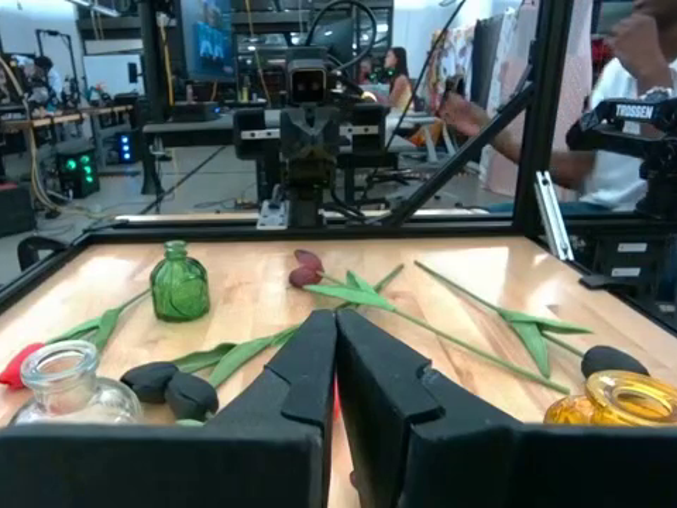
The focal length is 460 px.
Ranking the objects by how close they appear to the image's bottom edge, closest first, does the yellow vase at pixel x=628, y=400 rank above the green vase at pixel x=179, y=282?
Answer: yes
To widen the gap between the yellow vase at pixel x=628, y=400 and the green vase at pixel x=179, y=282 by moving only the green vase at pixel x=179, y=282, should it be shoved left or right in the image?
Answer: left
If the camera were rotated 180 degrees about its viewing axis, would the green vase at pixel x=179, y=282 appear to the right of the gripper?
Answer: yes
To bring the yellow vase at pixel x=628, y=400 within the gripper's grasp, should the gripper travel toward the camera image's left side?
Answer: no
